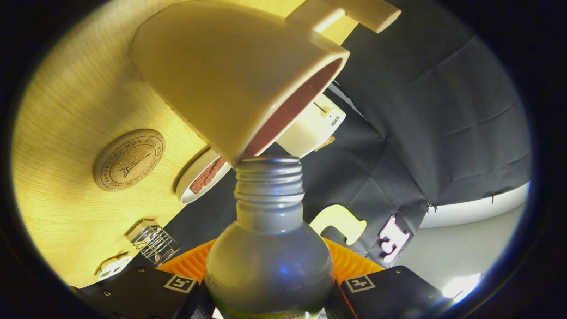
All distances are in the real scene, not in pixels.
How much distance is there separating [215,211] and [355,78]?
957mm

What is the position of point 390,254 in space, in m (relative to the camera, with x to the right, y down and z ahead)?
(0.721, 0.697, 0.851)

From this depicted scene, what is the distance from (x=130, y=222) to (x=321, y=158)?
0.744 metres

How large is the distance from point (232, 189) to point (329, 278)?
61.5cm

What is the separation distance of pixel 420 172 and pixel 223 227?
120.7cm

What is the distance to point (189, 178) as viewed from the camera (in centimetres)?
25.2

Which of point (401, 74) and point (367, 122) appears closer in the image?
point (401, 74)

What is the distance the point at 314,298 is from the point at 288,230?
4.3 centimetres

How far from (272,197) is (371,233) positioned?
39.04 inches

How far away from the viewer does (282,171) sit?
0.251 ft

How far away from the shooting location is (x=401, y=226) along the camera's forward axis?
35.97 inches

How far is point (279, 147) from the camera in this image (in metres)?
0.738

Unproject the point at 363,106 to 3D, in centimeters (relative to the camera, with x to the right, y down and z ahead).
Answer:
(44.9, -34.6, 89.3)

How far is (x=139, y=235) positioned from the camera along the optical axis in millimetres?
229

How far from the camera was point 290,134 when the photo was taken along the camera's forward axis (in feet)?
1.439

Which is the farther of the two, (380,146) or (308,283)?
(380,146)

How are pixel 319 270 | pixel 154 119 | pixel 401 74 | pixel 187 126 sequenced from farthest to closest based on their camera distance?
pixel 401 74 > pixel 187 126 > pixel 154 119 > pixel 319 270

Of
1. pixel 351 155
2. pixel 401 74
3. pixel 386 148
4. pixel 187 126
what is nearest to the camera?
pixel 187 126

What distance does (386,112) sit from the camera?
81.7 cm

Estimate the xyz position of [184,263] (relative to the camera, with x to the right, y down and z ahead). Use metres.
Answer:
(-0.057, 0.069, 0.075)

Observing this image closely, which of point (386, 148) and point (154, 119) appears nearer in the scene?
point (154, 119)

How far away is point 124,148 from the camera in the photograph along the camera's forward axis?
0.108m

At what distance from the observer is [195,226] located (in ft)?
1.857
